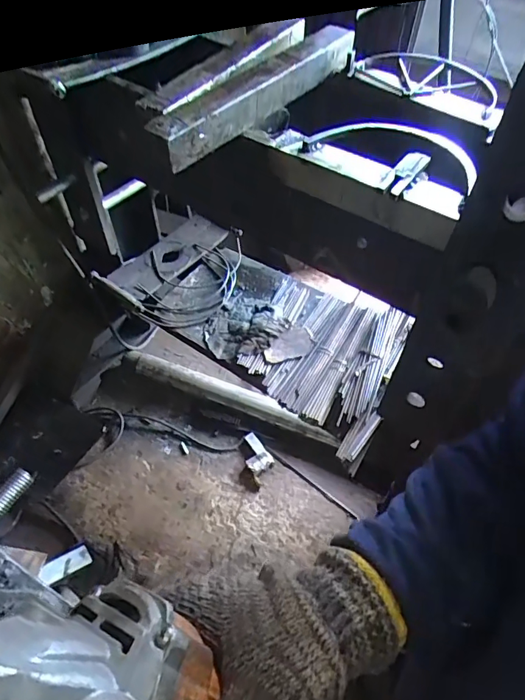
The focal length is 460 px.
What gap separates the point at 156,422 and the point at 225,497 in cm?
31.5

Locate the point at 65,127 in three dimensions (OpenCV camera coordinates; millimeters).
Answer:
(-363, -410, 851)

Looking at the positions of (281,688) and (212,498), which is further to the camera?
(212,498)

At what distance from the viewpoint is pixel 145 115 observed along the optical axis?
59.3cm

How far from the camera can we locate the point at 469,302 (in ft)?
1.795

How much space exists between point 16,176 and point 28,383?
2.022 ft

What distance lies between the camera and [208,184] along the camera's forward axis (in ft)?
2.480

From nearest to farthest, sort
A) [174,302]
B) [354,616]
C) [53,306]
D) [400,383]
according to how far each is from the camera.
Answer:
[354,616]
[400,383]
[174,302]
[53,306]

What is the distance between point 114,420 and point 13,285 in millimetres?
478

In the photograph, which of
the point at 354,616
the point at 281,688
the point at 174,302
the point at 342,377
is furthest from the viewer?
the point at 174,302

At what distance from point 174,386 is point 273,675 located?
4.141 ft

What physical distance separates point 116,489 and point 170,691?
1208 mm

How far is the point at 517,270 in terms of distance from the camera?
50.5 cm

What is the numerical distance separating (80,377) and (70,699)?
1393 mm

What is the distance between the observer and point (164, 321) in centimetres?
116.5

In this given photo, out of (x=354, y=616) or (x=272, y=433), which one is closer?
(x=354, y=616)

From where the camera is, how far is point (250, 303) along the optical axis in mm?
1205

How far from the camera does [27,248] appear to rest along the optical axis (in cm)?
125.4

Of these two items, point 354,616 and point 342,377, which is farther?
point 342,377

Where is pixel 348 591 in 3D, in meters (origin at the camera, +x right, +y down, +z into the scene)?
(0.048, 0.135, 0.258)

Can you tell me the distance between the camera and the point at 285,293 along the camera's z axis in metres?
1.182

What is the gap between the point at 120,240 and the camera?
120.4cm

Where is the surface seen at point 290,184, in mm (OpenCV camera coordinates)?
(39, -230, 644)
